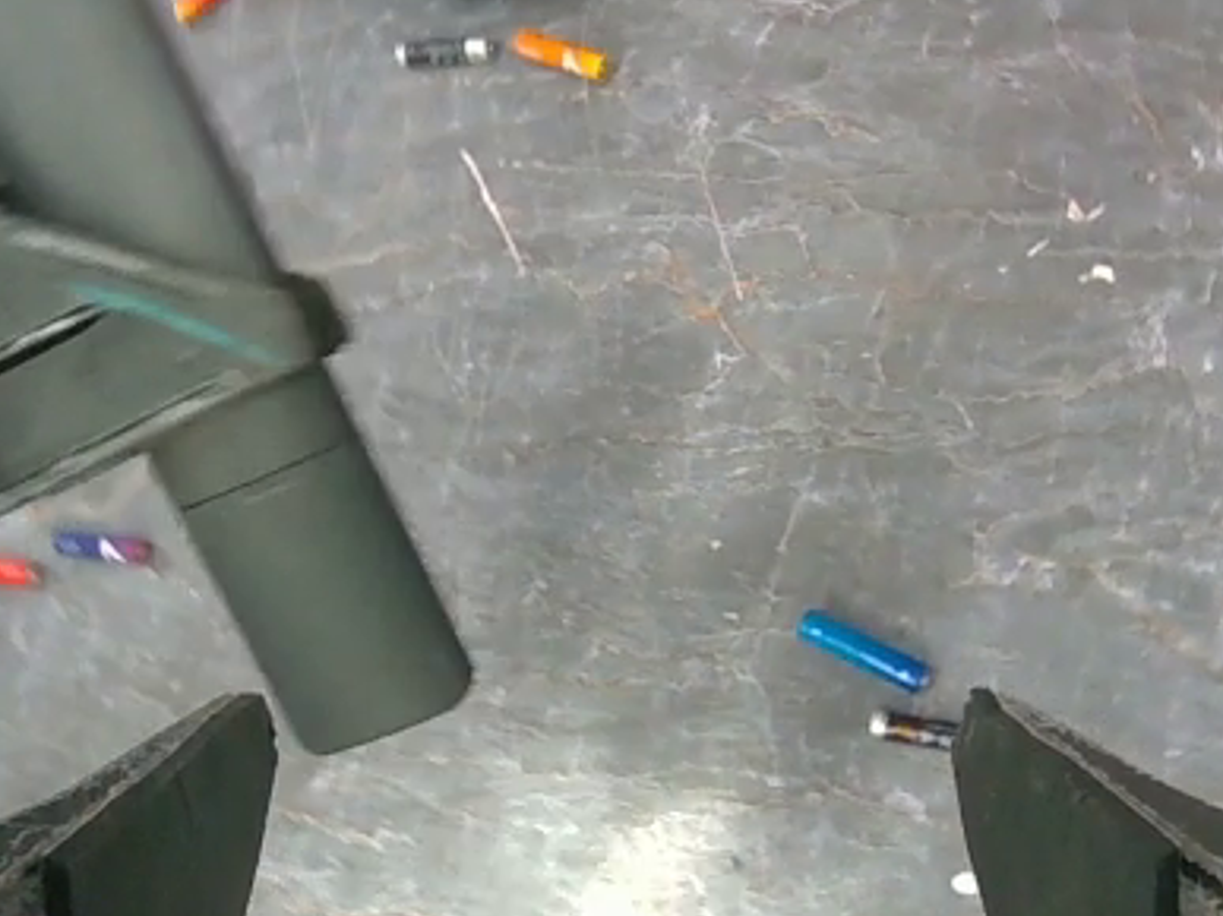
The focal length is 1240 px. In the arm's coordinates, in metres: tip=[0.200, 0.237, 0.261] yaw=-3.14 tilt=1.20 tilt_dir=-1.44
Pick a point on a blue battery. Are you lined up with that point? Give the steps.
Blue battery: pixel (826, 633)
Going straight down, the gripper lands at: (874, 860)
Error right in the picture ≈ -0.009 m
Error up in the picture ≈ 0.071 m
Picture right, in the arm's axes = (cos(yaw), sin(yaw)) = (cos(-3.14), sin(-3.14)) = (-1.000, -0.002)
Picture up, in the arm's axes = (-sin(yaw), cos(yaw)) = (0.002, -1.000)
Move = error right × picture right + error up × picture up = -0.009 × (-1.000, -0.002) + 0.071 × (0.002, -1.000) = (0.009, -0.071) m
Goal = tip + move = (0.200, 0.237) + (0.009, -0.071) = (0.209, 0.166) m
Length of the move = √(0.009² + (-0.071)²) = 0.072 m
Lined up (within 0.02 m)? 0.072 ≥ 0.02, so no
